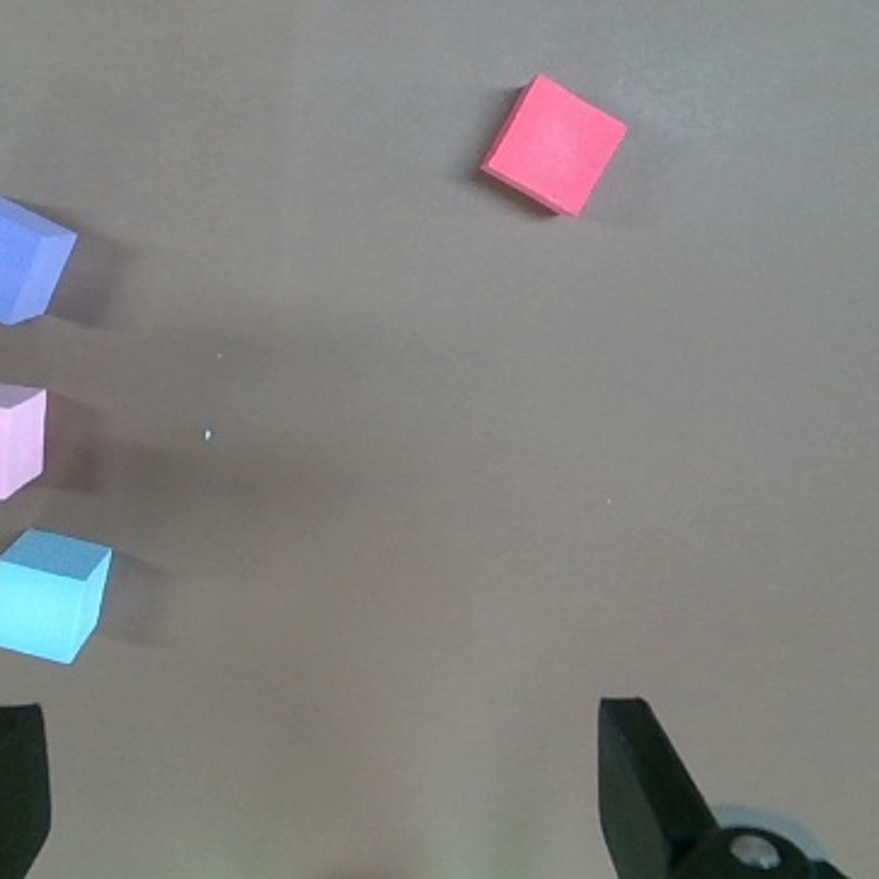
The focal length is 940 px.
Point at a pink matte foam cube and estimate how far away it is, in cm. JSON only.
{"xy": [555, 144], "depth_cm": 54.1}
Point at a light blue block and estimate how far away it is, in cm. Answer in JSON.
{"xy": [49, 577], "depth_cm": 59.8}
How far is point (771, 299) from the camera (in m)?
0.611
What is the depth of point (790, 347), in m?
0.617
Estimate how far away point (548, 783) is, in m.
0.681
